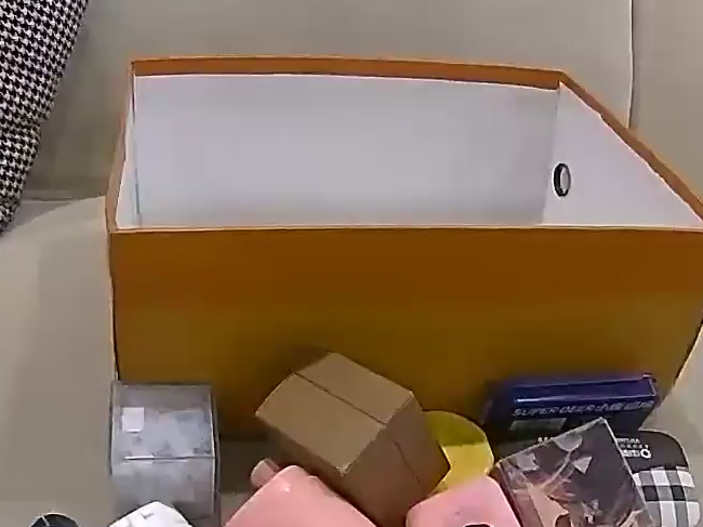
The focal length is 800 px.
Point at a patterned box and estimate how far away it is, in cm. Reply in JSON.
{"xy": [586, 501], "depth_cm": 30.4}
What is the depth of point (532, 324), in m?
0.34
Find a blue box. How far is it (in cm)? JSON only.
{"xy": [570, 402], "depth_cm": 35.3}
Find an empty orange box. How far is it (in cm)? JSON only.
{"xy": [408, 298], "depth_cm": 32.5}
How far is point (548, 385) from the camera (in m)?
0.35
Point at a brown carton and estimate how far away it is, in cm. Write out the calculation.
Pixel: (354, 431)
Edge pixels: (281, 381), (434, 486)
Apparent size = sqrt((434 - 281)^2 + (486 - 381)^2) = 186 px
Physical size: about 7.4 cm
Distance = focal length * physical size / apparent size = 800 * 7.4 / 186 = 31.8 cm
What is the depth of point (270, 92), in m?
0.47
